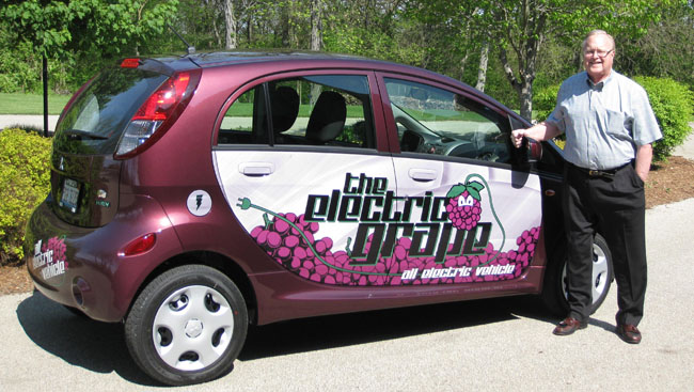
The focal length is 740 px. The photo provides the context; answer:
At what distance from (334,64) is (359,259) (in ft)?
3.75

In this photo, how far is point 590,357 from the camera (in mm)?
4578

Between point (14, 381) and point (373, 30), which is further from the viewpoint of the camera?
point (373, 30)

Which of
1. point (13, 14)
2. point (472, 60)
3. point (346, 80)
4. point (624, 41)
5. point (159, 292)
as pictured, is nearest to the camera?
point (159, 292)

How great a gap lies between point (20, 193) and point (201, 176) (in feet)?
9.29

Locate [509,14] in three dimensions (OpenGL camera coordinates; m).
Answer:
(2.60, 2.90, -11.76)

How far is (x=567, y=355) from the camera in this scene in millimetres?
4602

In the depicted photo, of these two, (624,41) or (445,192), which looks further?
(624,41)

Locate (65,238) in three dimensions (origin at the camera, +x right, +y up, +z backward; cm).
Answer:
(-148, -22, -386)

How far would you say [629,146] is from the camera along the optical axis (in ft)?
15.3

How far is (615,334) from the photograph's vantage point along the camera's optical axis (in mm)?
4992

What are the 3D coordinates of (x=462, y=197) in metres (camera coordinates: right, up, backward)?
(0.72, -0.01, -4.56)

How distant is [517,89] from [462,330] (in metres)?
9.56

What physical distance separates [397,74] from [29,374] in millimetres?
2705

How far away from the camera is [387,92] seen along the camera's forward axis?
4406mm

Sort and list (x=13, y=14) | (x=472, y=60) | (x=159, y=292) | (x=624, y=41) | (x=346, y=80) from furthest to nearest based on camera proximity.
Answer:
(x=472, y=60) → (x=624, y=41) → (x=13, y=14) → (x=346, y=80) → (x=159, y=292)

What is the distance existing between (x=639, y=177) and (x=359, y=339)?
6.76ft

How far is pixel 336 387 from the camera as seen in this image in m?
3.99

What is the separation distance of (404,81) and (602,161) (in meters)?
1.37

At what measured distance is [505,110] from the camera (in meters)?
4.87

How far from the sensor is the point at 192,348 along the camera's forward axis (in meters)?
3.84

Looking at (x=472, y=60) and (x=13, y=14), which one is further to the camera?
(x=472, y=60)

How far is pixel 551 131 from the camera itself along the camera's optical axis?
495cm
